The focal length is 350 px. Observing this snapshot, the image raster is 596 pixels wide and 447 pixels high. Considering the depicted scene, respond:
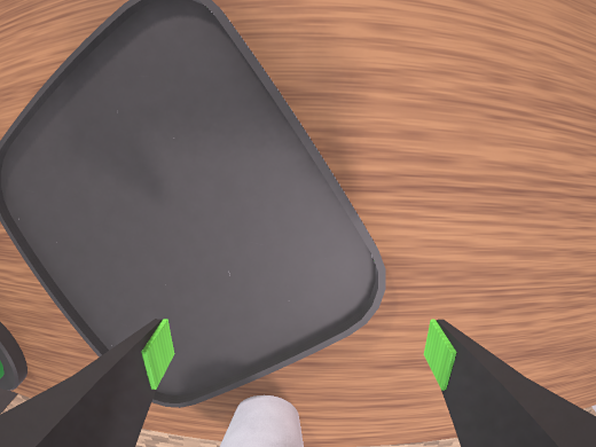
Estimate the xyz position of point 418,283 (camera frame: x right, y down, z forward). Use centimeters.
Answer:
(8.0, 3.9, 21.9)

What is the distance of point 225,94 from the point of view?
0.186 meters

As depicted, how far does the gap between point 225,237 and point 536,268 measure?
0.221 metres

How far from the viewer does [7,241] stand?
0.220 m

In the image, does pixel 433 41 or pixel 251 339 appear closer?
pixel 433 41

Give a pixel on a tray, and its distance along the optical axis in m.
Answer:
(183, 201), 0.204 m

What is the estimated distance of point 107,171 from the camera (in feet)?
0.655

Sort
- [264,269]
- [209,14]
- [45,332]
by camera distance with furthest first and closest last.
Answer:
1. [45,332]
2. [264,269]
3. [209,14]

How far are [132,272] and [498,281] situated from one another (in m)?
0.254

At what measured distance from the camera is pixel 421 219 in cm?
20.7

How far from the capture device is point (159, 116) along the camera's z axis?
0.190 m

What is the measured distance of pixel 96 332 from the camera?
0.236 metres

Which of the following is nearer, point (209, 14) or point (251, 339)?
point (209, 14)

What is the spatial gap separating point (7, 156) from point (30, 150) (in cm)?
2.7

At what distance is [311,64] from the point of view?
0.183 m

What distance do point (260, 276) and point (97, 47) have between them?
18.1 cm

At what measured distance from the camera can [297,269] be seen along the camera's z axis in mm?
215

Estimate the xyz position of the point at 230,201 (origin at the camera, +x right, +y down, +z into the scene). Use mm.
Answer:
(-39, -13, 204)
